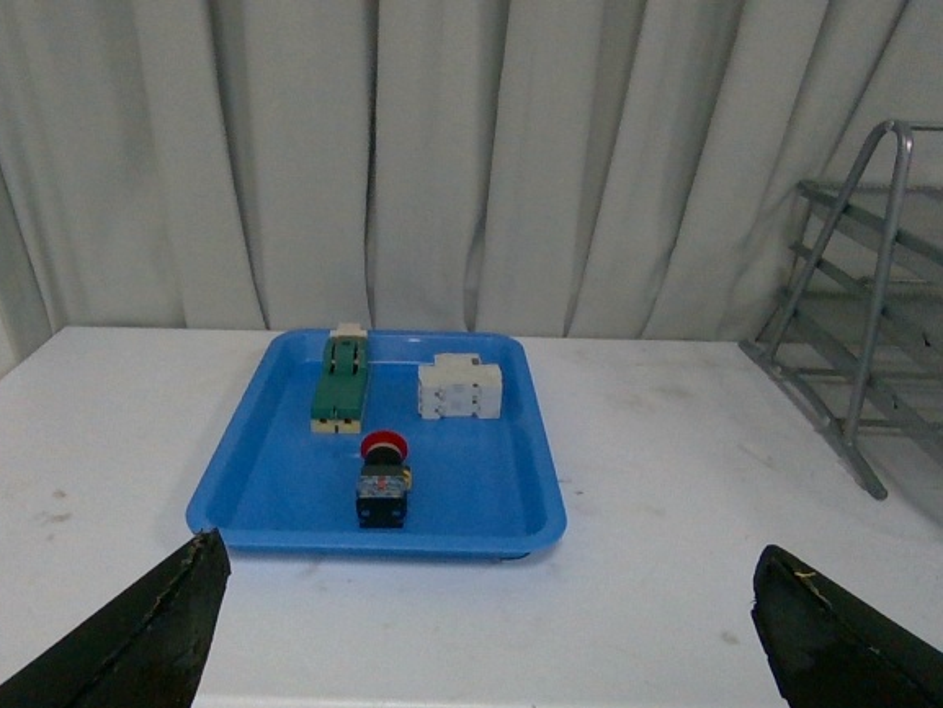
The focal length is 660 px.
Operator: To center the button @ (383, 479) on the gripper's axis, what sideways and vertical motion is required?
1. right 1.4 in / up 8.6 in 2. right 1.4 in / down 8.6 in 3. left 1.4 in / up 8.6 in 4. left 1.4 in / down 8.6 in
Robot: 4
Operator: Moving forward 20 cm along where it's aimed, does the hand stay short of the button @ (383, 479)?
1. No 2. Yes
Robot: 2
